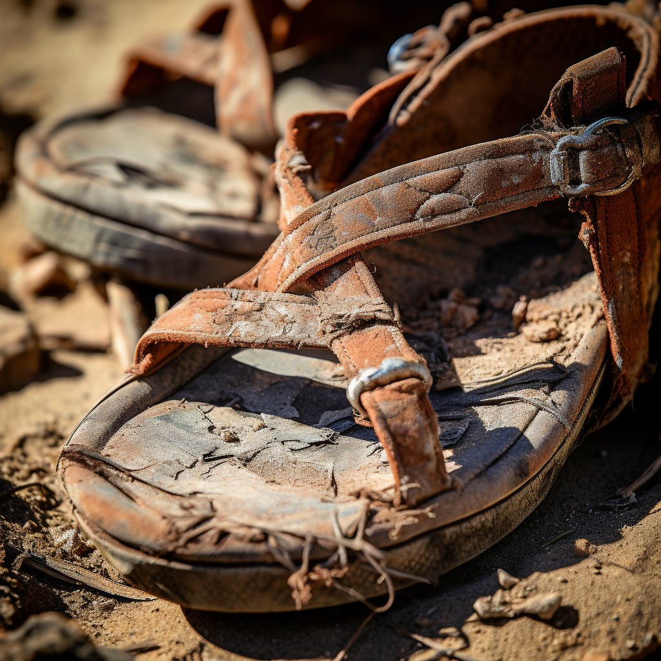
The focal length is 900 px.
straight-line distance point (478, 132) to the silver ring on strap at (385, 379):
16.0 centimetres
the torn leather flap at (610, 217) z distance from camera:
25.8 centimetres
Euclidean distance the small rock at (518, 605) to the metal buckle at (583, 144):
12.4 centimetres
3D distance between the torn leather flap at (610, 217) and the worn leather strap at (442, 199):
5.0 centimetres
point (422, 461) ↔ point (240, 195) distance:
19.6 centimetres
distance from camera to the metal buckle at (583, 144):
24.8 centimetres
